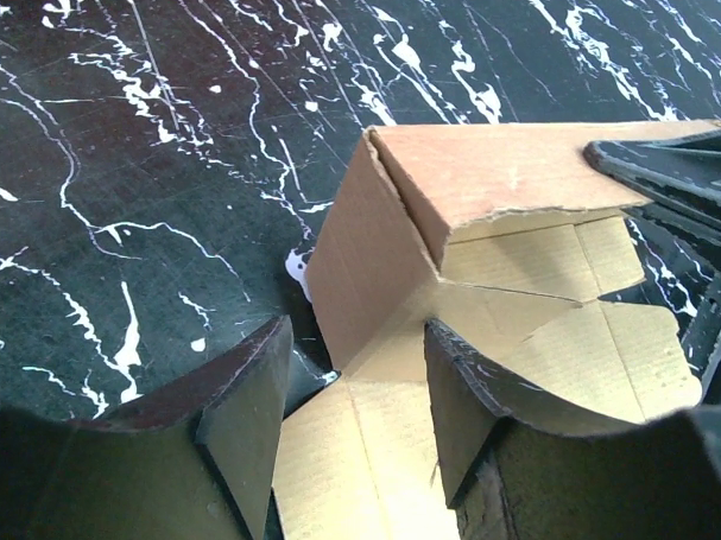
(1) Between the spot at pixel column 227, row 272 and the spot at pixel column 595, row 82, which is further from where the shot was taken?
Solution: spot at pixel column 595, row 82
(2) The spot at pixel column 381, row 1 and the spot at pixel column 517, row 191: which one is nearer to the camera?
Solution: spot at pixel column 517, row 191
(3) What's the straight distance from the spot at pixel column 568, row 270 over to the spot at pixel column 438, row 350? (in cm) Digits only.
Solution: 16.8
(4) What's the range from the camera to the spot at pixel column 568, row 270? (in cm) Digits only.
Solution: 26.2
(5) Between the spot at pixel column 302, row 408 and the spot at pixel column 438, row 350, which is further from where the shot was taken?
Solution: spot at pixel column 302, row 408
